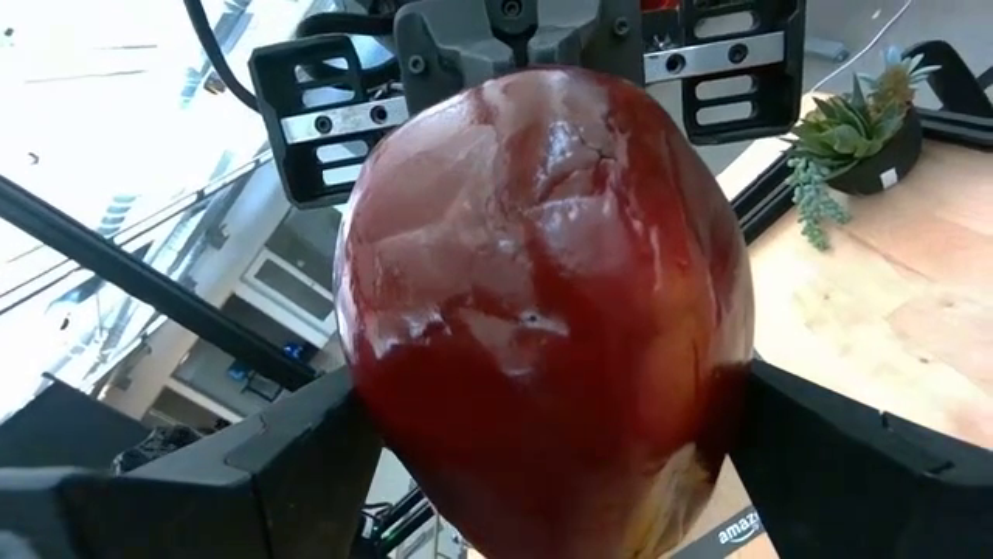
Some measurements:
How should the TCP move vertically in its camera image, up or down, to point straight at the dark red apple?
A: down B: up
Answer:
B
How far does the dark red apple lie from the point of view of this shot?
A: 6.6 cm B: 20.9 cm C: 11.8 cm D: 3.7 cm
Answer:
A
